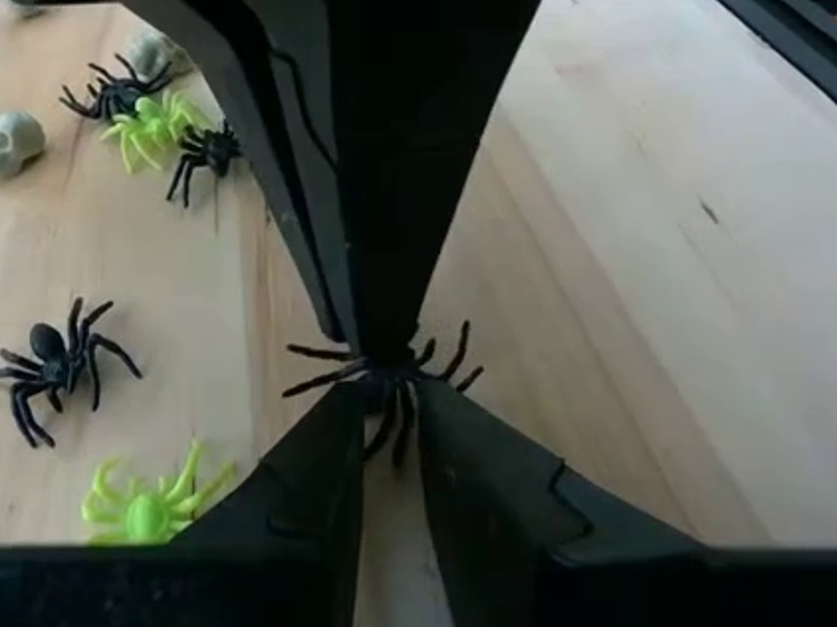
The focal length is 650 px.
Tell me how to nudge the arm so it's aiming right at the black spider seen at (52, 366). Reply in plain English.

6.6cm left and 0.0cm up to line up with the black spider seen at (52, 366).

How far is the pale skull seen at (10, 141) from the end of the gripper fingers? Tell me briefly.

13.0cm in a straight line.

How far ahead of the fingertips, in the direction they point, is the black spider seen at (52, 366)? Tell me briefly.

1.7cm.

